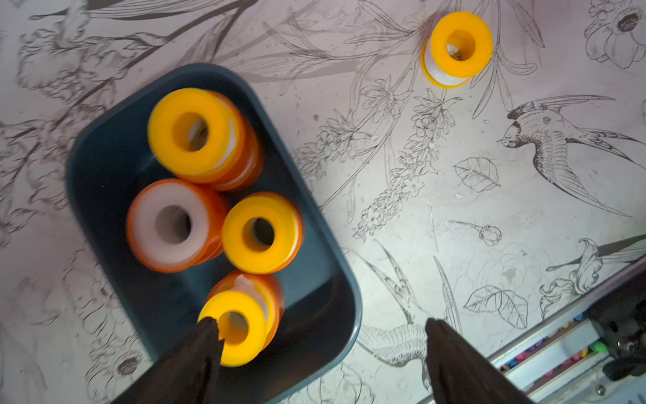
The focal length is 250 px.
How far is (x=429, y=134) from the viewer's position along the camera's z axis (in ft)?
0.82

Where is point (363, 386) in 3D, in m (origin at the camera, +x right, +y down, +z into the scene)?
(0.041, 0.175, 0.262)

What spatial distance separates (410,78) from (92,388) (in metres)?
0.44

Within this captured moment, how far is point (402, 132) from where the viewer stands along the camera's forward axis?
0.820 feet

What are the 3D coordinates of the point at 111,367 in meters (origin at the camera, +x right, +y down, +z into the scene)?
(-0.219, 0.160, 0.265)

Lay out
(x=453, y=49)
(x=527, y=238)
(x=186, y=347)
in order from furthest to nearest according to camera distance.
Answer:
(x=527, y=238) → (x=453, y=49) → (x=186, y=347)

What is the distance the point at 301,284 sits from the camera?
254 millimetres

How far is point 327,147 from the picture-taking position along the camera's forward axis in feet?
0.83

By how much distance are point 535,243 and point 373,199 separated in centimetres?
17.0

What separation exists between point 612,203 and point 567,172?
0.05m

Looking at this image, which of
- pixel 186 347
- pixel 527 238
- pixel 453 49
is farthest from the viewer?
pixel 527 238

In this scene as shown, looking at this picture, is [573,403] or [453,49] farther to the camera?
[573,403]

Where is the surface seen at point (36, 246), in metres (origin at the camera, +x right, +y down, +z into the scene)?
(-0.298, 0.043, 0.262)

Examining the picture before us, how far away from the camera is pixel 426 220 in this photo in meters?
0.25

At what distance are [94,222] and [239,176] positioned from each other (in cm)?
11.7

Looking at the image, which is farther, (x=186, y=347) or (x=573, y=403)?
(x=573, y=403)

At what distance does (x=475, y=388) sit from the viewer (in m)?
0.07

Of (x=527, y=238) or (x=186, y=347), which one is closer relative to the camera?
(x=186, y=347)

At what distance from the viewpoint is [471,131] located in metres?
0.25

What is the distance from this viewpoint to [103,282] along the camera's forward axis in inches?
10.30

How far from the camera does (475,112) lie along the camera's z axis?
24.8cm

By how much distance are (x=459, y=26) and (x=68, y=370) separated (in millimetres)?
501

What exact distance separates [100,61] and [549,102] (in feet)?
1.51
